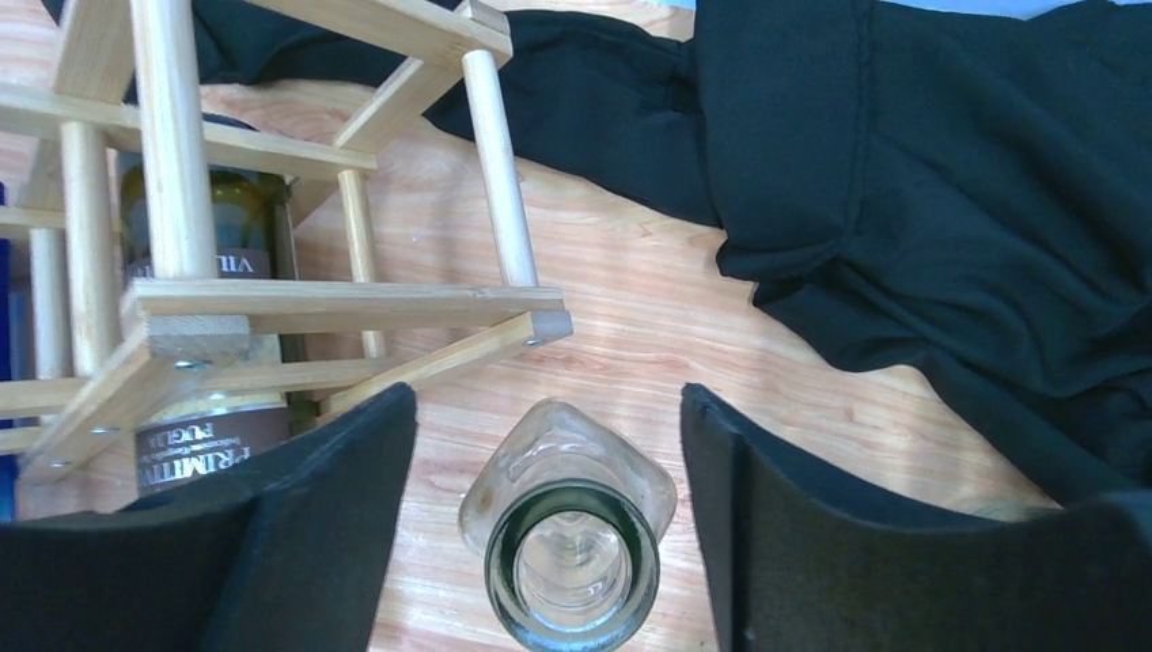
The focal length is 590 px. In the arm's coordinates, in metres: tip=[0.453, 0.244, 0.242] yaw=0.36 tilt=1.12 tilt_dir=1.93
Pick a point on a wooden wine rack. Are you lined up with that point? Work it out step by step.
Wooden wine rack: pixel (137, 349)
Going straight down, the gripper lands at: (562, 442)
Gap right in the image ~ -0.087 m
Gap up in the image ~ 0.007 m
Image right, in the arm's axes = (cos(yaw), sin(yaw)) = (cos(0.36), sin(0.36)) = (0.936, 0.352)
Image up, in the arm's axes = (-sin(yaw), cos(yaw)) = (-0.352, 0.936)
Move = gap right * image right + gap up * image up = -0.087 * (0.936, 0.352) + 0.007 * (-0.352, 0.936) = (-0.084, -0.024) m
Target = tip + move = (0.453, 0.244) + (-0.084, -0.024) = (0.369, 0.220) m
Length of the move = sqrt((-0.084)**2 + (-0.024)**2) = 0.087 m
Lined up (within 0.02 m)? 0.087 >= 0.02, so no
